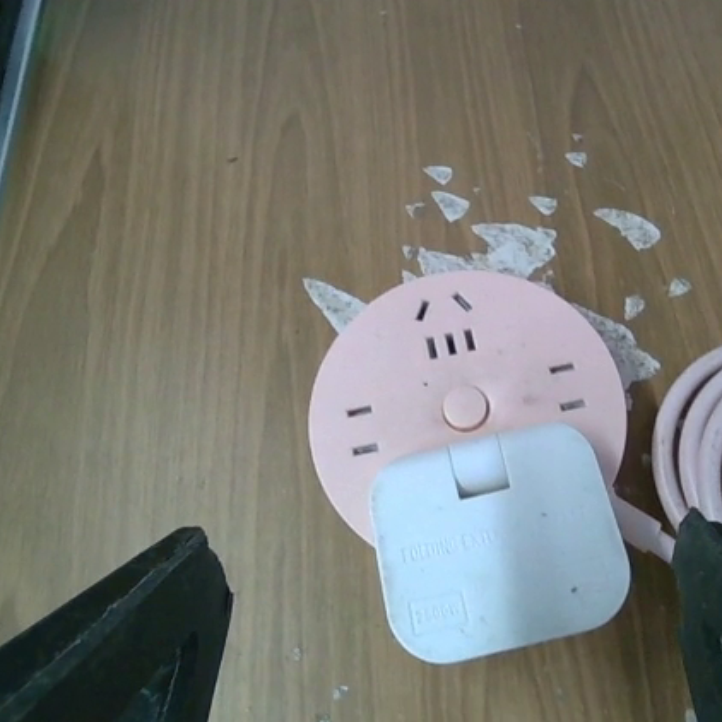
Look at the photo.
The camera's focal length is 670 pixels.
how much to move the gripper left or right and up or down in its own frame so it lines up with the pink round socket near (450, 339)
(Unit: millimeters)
right: 1 millimeter and down: 28 millimeters
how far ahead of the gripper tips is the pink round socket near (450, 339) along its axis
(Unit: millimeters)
125 millimeters
